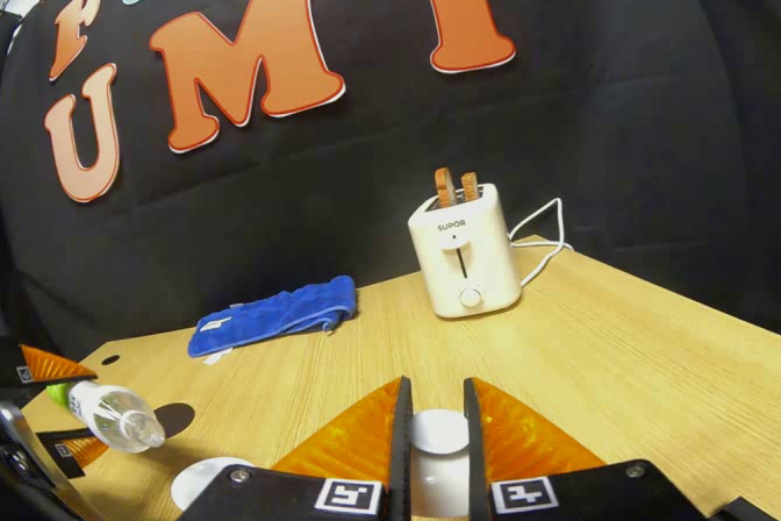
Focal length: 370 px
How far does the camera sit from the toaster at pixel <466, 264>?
0.433 m
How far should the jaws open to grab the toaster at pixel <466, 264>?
0.112 m
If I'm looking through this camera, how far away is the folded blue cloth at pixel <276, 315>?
0.570 m
